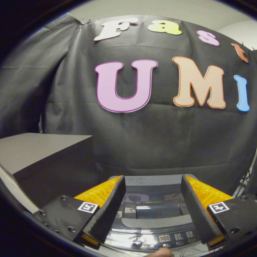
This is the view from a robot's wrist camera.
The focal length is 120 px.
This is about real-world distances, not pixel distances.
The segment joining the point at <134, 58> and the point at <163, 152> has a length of fifty-five centimetres.
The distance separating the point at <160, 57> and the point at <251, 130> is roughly seventy-six centimetres.
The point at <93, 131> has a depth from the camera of fifty-five centimetres.
